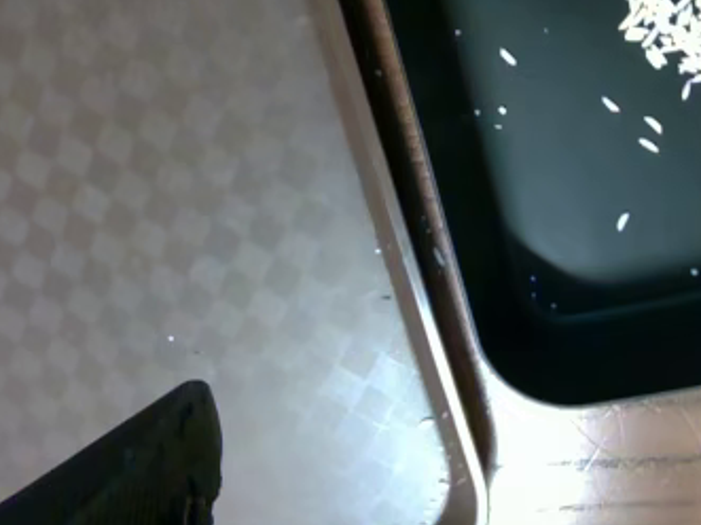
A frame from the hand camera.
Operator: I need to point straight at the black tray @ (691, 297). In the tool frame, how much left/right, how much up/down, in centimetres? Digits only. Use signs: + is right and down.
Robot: [8, 5]
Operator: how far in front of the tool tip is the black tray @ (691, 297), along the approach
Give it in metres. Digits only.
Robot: 0.11
